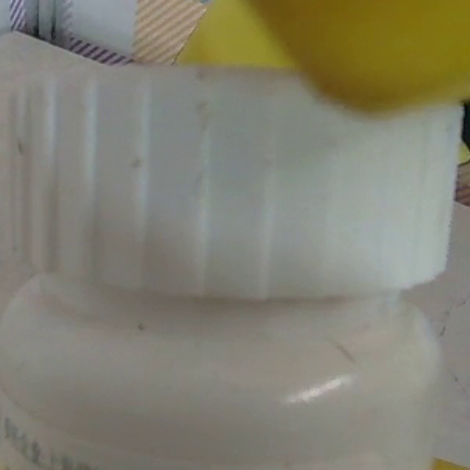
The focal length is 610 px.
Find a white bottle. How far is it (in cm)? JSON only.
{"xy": [219, 377], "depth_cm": 4.8}
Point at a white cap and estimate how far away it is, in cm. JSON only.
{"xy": [202, 182], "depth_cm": 4.6}
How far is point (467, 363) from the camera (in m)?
0.397
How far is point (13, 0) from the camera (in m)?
0.700
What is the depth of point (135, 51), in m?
0.720
